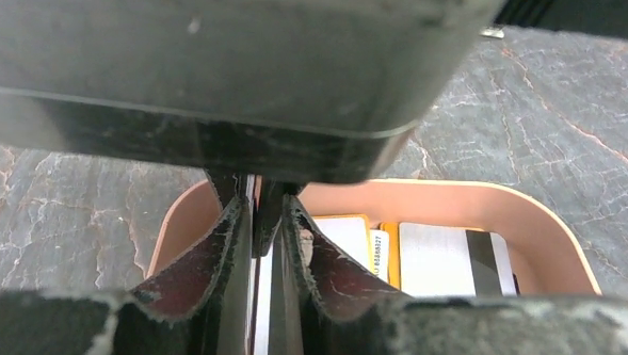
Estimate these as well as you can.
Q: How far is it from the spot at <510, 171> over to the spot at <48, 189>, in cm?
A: 29.4cm.
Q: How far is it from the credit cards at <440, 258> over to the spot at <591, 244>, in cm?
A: 9.4cm.
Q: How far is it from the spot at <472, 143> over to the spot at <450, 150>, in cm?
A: 1.9cm.
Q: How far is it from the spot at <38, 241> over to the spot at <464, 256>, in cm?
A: 23.4cm.
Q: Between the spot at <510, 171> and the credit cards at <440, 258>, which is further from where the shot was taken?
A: The spot at <510, 171>.
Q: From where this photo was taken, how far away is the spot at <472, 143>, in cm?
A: 32.4cm.
